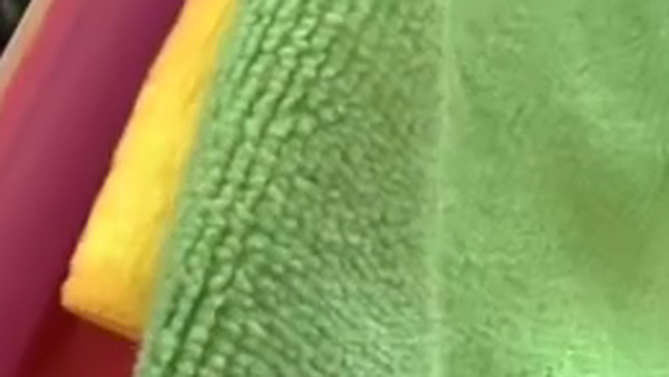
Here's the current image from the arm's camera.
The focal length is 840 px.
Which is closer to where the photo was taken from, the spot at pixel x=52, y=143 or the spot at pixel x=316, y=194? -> It looks like the spot at pixel x=316, y=194 is nearer.
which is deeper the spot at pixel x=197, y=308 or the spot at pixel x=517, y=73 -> That's the spot at pixel x=517, y=73.
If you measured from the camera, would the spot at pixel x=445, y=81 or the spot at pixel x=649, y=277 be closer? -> The nearer one is the spot at pixel x=445, y=81.
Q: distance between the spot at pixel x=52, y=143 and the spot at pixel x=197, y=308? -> Somewhere around 6.9 cm.
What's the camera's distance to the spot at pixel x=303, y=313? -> The spot at pixel x=303, y=313 sits about 8.6 cm away.
